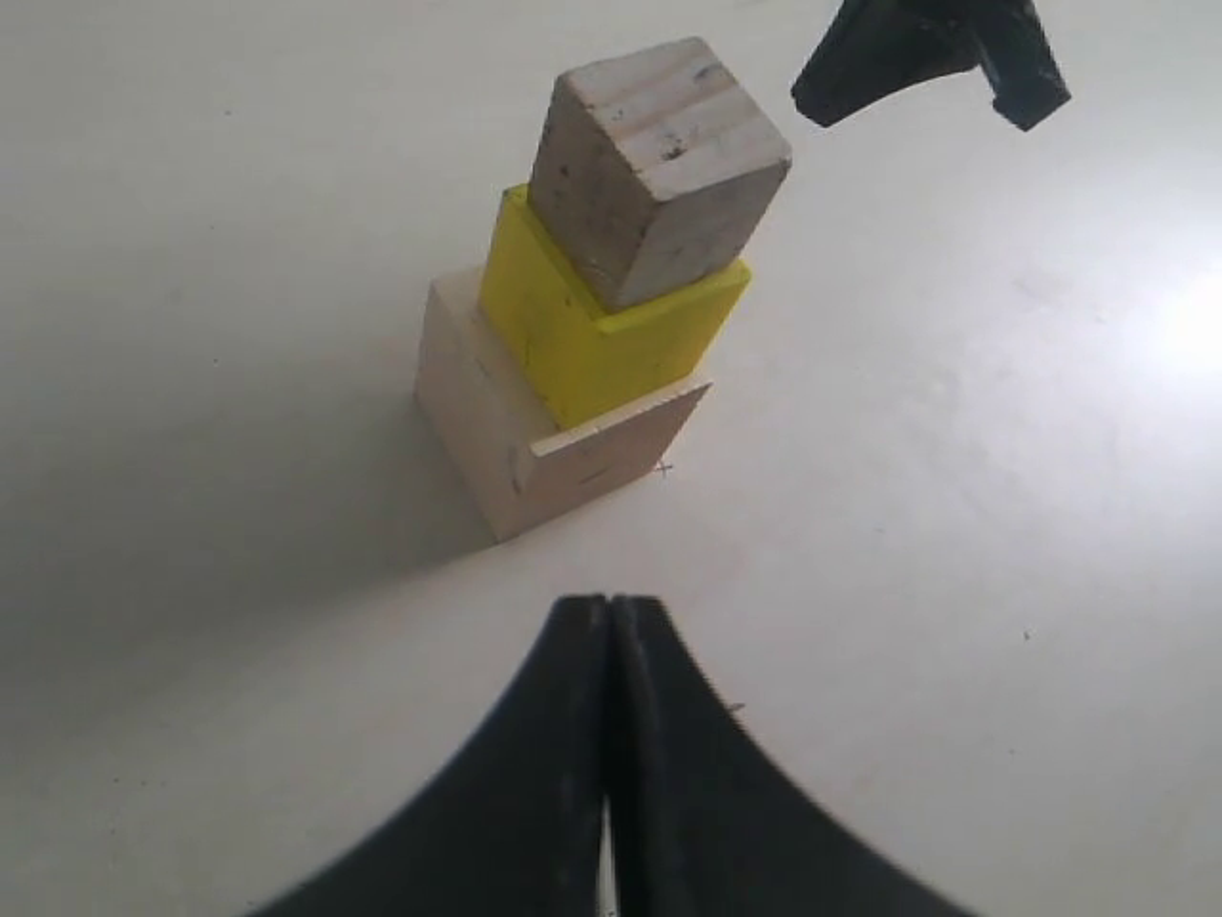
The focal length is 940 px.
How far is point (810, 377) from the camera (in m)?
0.469
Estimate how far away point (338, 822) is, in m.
0.323
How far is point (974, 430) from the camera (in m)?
0.478
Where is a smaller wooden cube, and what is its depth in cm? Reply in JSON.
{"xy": [659, 163], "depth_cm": 24.3}
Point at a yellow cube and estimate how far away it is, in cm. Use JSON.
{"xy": [587, 358], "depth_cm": 28.7}
